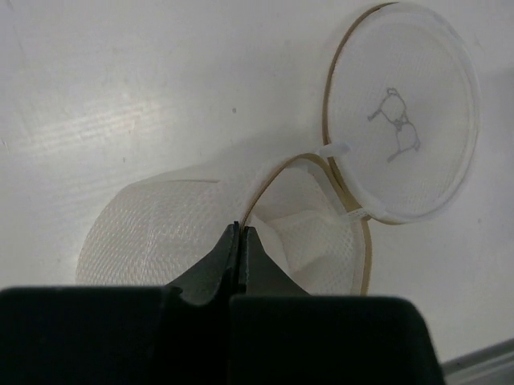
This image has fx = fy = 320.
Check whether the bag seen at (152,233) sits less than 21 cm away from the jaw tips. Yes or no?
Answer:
yes
